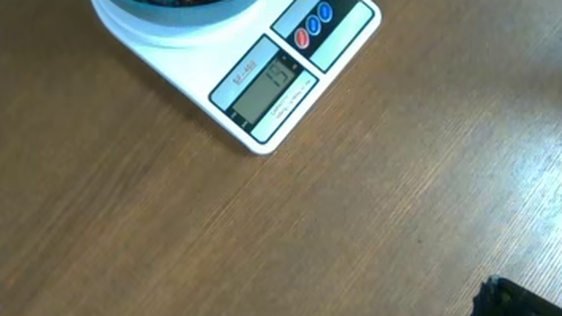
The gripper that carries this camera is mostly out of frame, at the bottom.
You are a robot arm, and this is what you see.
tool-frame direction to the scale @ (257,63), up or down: down
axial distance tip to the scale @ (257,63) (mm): 299
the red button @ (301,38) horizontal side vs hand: right
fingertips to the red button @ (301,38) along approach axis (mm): 314
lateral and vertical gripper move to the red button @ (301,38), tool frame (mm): 46 to the right, 46 down
